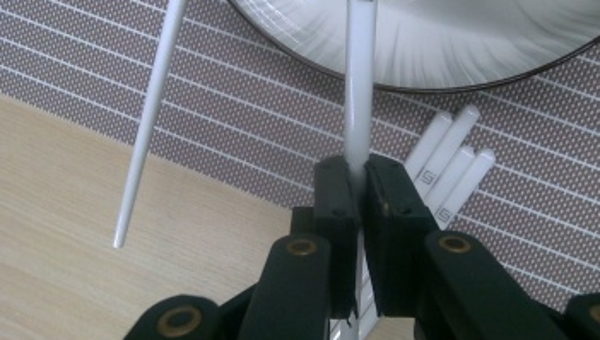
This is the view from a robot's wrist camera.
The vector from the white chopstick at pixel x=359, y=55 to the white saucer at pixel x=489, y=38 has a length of 0.077 metres.
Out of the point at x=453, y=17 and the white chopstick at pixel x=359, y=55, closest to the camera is the white chopstick at pixel x=359, y=55.
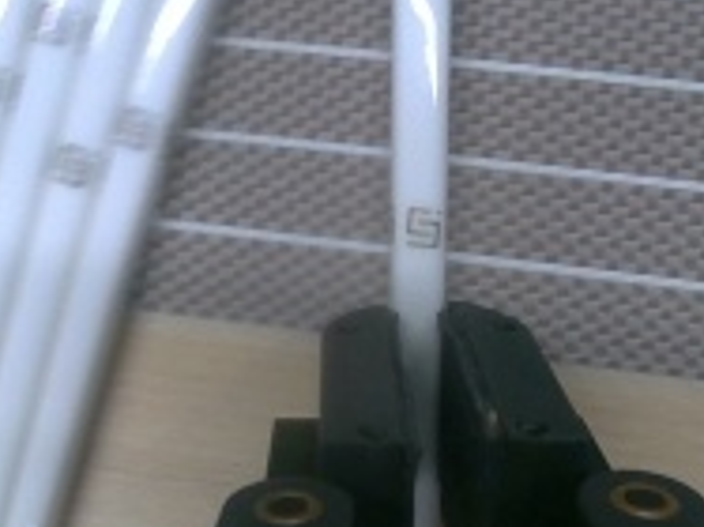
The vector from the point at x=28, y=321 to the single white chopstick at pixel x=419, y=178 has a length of 0.056 metres.
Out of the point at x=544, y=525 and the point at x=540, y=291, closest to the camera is the point at x=544, y=525.
